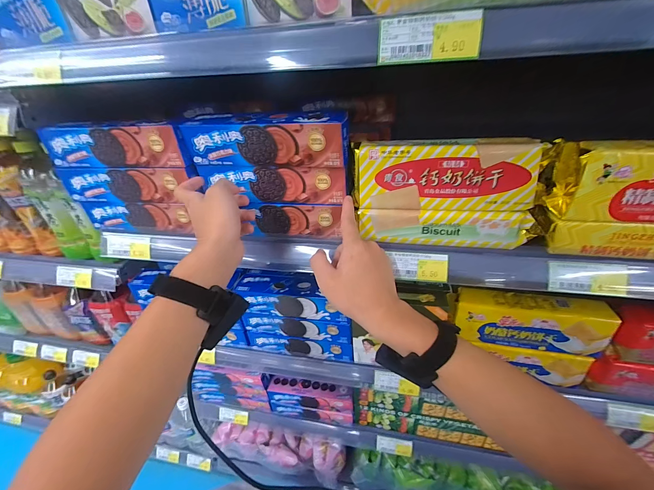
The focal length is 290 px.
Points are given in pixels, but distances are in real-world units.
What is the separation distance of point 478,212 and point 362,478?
2.652 ft

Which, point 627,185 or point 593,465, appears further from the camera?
point 627,185

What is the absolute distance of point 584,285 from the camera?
0.350m

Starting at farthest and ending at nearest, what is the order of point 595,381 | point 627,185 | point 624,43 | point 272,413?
point 272,413, point 595,381, point 627,185, point 624,43

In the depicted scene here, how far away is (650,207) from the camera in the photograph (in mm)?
305

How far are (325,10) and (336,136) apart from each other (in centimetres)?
11.3

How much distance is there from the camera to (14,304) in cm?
78.7

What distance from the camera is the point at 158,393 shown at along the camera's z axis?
0.841 ft

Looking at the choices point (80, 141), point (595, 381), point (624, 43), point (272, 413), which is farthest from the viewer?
point (272, 413)

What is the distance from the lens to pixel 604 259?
0.341m

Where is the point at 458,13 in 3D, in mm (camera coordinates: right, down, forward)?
(111, -194, 243)

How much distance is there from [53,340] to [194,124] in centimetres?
83.9

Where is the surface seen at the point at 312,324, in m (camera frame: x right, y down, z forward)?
(-0.026, 0.147, 0.527)

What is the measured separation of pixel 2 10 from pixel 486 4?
0.516 m

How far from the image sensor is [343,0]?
0.266m

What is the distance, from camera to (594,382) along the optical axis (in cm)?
47.8

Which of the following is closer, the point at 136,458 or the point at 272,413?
the point at 136,458

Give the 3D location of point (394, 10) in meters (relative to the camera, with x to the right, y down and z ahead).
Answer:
(0.059, -0.205, 0.255)

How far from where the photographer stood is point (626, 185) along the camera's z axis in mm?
294

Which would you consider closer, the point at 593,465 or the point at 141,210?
the point at 593,465

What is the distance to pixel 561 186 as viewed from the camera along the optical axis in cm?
33.3

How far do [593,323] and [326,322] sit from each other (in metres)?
0.411

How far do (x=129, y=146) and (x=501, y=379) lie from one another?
0.524 meters
